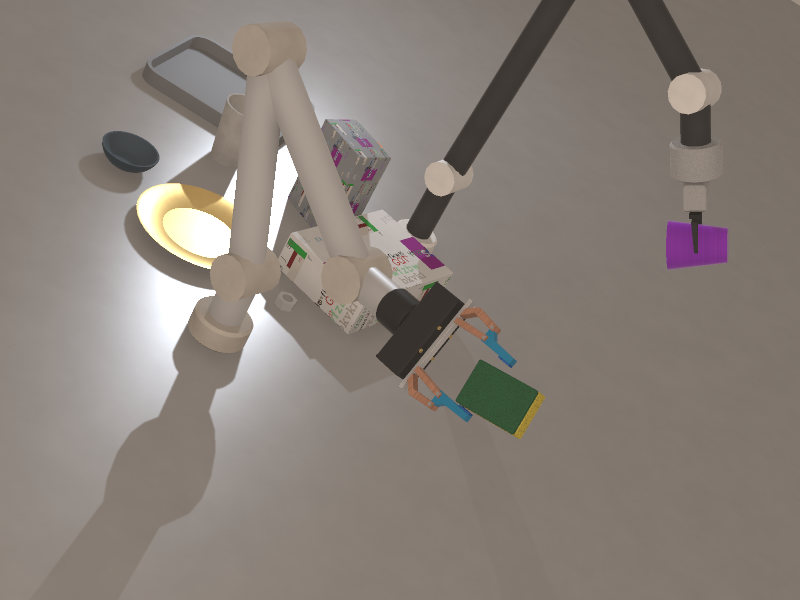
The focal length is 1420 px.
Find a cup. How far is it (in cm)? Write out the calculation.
Position in the image: (684, 248)
Edge pixels: (666, 245), (728, 245)
Apparent span = 728 - 666 = 62 px
Real span: about 8.3 cm
Distance from the camera = focal length * real span / apparent span = 1420 * 8.3 / 62 = 190.1 cm
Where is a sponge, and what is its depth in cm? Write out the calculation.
Position in the image: (500, 399)
Edge pixels: (487, 420), (512, 377)
Apparent span = sqrt((512 - 487)^2 + (420 - 377)^2) = 50 px
Real span: about 5.6 cm
Distance from the camera = focal length * real span / apparent span = 1420 * 5.6 / 50 = 159.0 cm
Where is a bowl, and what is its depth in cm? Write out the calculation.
Position in the image: (129, 151)
Edge pixels: (102, 143), (157, 161)
Apparent span = sqrt((157 - 102)^2 + (161 - 143)^2) = 58 px
Real span: about 8.2 cm
Distance from the camera = focal length * real span / apparent span = 1420 * 8.2 / 58 = 200.8 cm
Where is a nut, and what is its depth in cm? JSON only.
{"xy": [285, 301], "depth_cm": 194.6}
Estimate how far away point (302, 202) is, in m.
2.162
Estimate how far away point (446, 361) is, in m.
2.031
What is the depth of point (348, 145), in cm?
207.8
